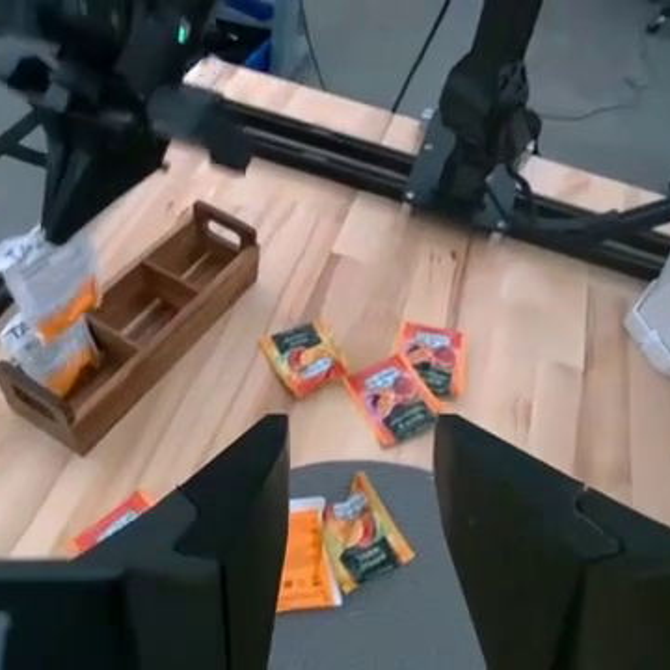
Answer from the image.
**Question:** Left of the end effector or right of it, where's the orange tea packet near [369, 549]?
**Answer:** right

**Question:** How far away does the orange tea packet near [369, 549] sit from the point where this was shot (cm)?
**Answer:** 44.3

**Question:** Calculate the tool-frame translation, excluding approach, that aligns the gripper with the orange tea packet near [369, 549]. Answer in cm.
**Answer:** 3.2 to the right / 24.1 down

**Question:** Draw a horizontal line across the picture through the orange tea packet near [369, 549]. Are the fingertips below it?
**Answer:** no

